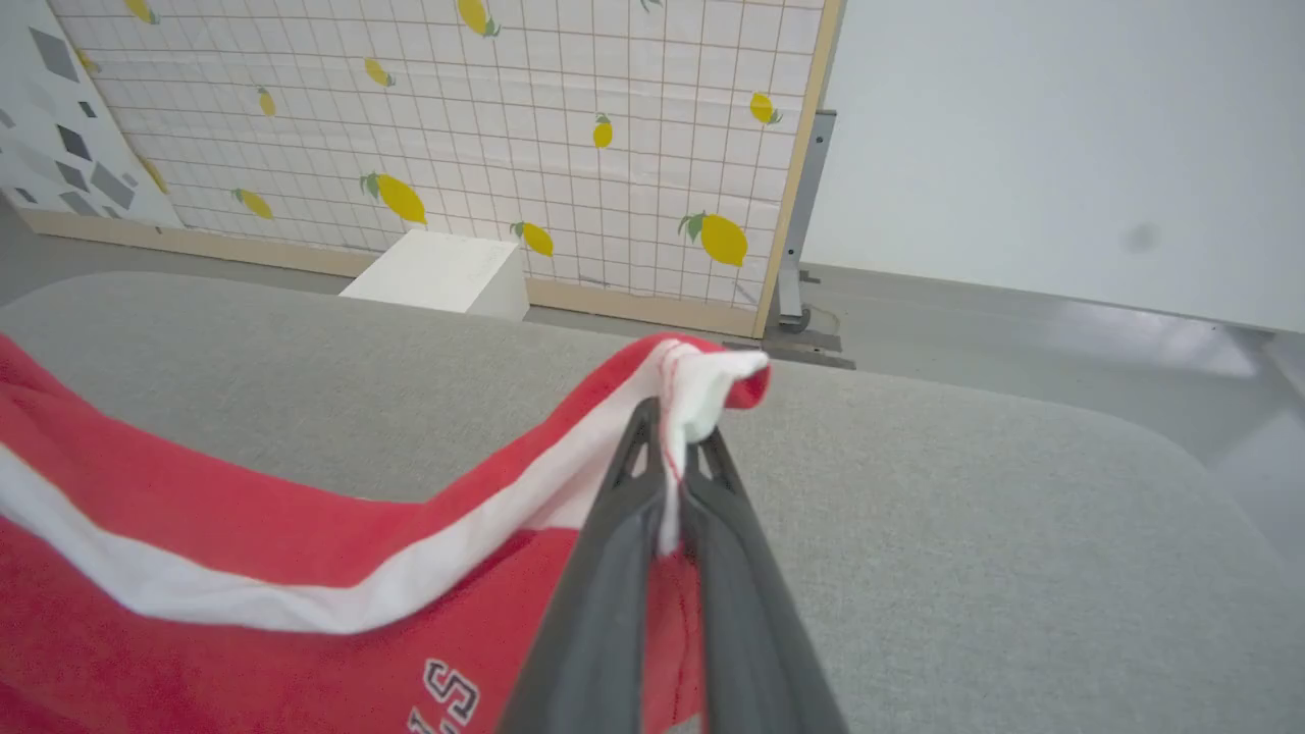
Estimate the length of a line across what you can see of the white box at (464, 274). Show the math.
Real size ≈ 25.4 cm
Edge pixels: (374, 262), (524, 283)
Size in the image = √((524 - 374)² + (283 - 262)²) = 151 px
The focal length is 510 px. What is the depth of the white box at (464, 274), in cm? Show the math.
Distance from the camera = focal length · real size / size in the image = 510 · 25.4 / 151 = 85.8 cm
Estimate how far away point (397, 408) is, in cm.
33.7
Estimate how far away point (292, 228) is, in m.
0.993
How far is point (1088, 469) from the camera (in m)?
0.333
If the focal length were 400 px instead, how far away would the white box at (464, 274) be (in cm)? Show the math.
Distance from the camera = focal length · real size / size in the image = 400 · 25.4 / 151 = 67.3 cm
